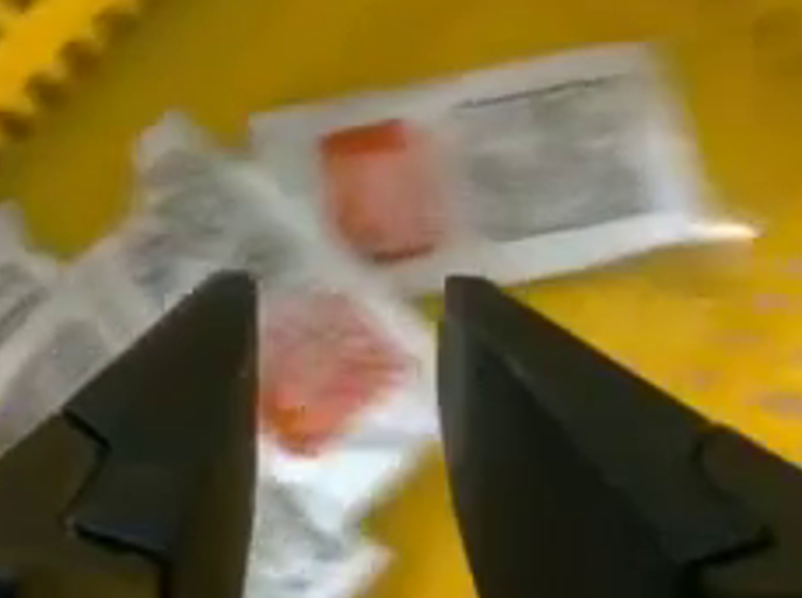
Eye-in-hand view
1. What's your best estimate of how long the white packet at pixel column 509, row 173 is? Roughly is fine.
About 6 centimeters.
